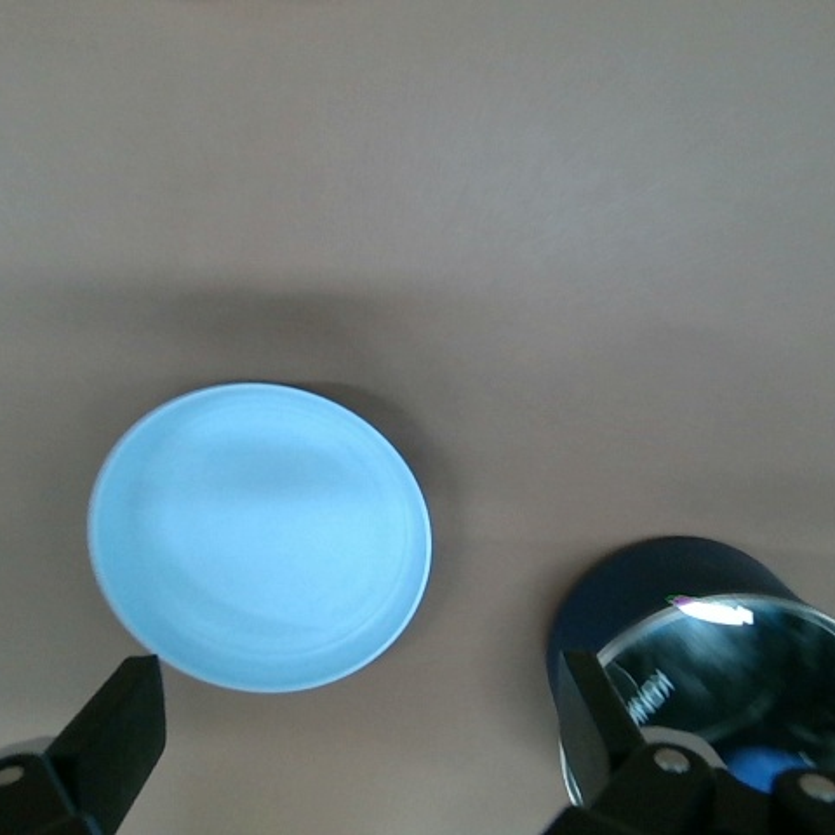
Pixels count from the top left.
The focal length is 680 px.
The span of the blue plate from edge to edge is 20.1 centimetres.
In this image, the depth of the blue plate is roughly 41.8 centimetres.
